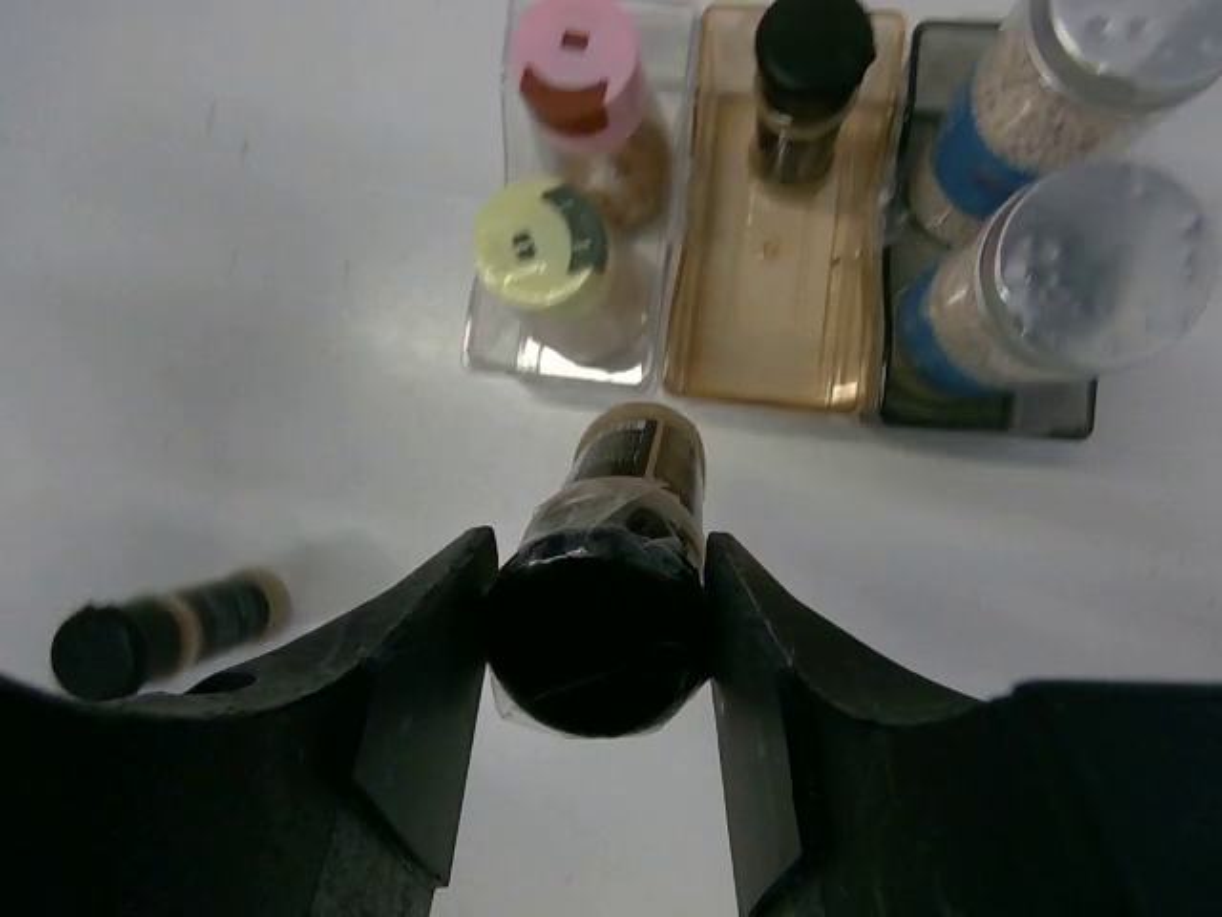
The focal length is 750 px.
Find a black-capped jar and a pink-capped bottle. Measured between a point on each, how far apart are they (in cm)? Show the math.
Black-capped jar: pixel (812, 42), depth ~ 25.3 cm
Pink-capped bottle: pixel (575, 48), depth ~ 25.8 cm
Difference across the image ~ 8.1 cm
Depth difference = 25.8 - 25.3 = 0.5 cm
Total distance = sqrt(difference across the image**2 + depth difference**2) = sqrt(8.1**2 + 0.5**2) = 8.1 cm
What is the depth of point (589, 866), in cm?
36.8
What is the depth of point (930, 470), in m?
0.350
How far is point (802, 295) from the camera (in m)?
0.355
